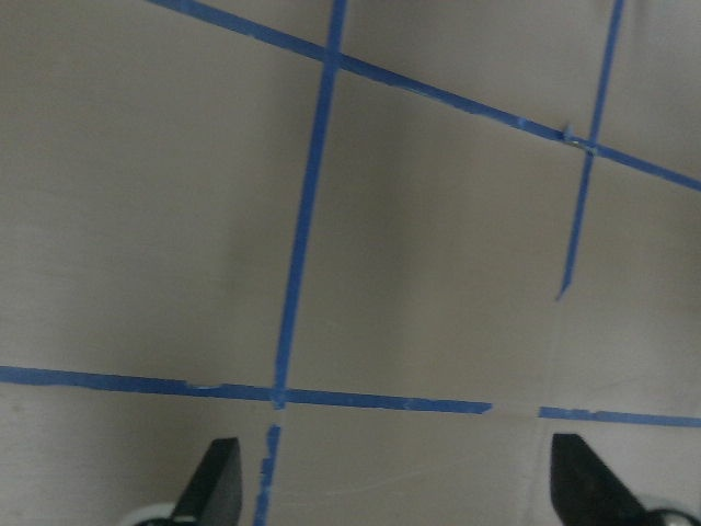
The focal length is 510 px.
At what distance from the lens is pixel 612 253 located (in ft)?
1.532

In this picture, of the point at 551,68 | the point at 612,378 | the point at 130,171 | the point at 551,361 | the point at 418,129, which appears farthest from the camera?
the point at 612,378

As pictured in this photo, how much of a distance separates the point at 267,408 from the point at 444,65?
0.285m

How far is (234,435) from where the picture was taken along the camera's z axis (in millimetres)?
352

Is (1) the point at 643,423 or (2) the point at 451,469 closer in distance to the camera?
(2) the point at 451,469

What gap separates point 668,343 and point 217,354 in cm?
43.8

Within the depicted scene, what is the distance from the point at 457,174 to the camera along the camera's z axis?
39.8 cm

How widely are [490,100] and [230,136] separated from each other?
0.207 m

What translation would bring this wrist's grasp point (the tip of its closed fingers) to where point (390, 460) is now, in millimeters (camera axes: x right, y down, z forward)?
(17, 97, 240)

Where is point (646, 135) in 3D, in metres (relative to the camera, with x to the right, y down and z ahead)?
(0.271, -0.120, 0.469)

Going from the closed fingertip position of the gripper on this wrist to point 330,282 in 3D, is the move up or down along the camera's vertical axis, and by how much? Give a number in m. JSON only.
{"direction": "up", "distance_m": 0.045}

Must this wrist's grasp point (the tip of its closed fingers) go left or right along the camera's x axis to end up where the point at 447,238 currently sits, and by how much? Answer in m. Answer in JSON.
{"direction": "right", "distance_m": 0.061}

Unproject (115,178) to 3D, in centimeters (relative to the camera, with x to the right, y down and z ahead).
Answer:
(-14.5, -5.3, 30.9)

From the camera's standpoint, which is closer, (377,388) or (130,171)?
(130,171)

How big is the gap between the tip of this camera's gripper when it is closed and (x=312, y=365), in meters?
0.213

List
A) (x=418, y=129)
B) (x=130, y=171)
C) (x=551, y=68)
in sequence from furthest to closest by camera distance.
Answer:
1. (x=551, y=68)
2. (x=418, y=129)
3. (x=130, y=171)

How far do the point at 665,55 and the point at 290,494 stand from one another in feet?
1.643

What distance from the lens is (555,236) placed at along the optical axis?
1.443 feet

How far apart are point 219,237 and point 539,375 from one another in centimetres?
29.9

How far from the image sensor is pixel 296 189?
0.351 m

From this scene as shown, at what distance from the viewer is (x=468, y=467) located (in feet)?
1.405

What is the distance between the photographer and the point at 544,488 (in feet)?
1.516

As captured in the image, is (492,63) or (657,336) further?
(657,336)

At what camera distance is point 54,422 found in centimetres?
31.0

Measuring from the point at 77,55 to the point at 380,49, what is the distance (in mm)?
196

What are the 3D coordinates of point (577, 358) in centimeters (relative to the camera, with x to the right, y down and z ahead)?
(20.4, 8.5, 46.3)

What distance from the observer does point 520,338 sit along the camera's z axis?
0.436 metres
